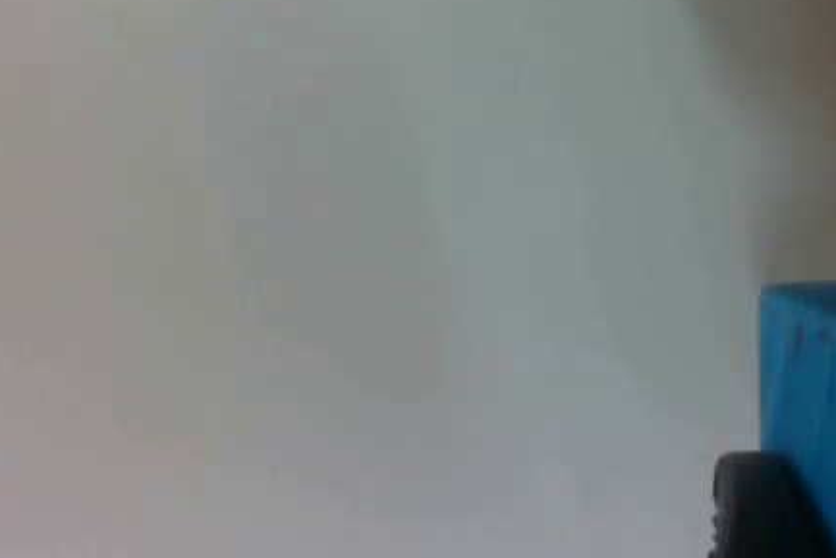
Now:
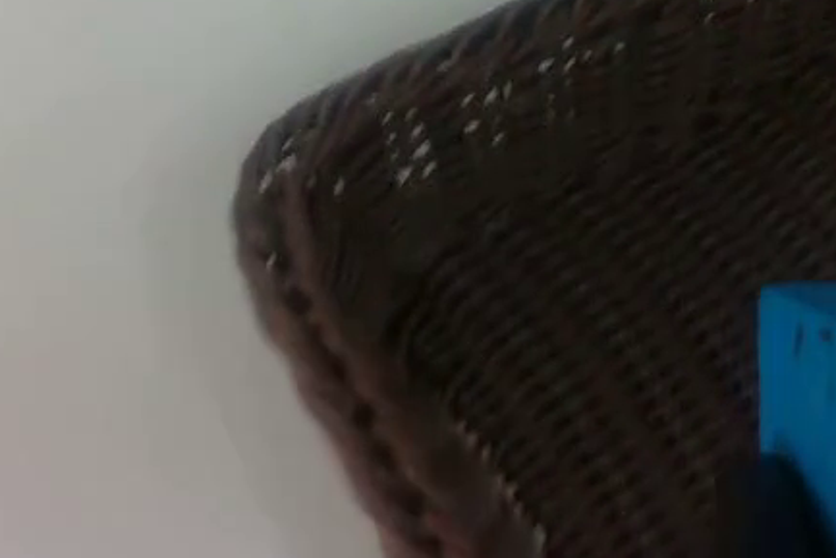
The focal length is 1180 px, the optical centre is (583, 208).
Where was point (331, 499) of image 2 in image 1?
out of view
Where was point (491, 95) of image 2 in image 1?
out of view
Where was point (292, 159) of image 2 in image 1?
out of view
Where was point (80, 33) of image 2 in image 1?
out of view
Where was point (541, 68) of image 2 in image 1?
out of view
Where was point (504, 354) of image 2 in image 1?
out of view
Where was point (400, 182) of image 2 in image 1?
out of view
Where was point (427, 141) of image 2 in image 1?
out of view
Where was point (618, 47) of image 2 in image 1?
out of view
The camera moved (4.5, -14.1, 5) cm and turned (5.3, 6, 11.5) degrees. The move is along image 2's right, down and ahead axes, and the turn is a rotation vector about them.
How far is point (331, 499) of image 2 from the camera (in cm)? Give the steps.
Same point in image 1: out of view, so can't triangulate
Depth: about 31.3 cm
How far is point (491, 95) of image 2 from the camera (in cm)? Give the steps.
Same point in image 1: out of view, so can't triangulate
Depth: about 30.2 cm
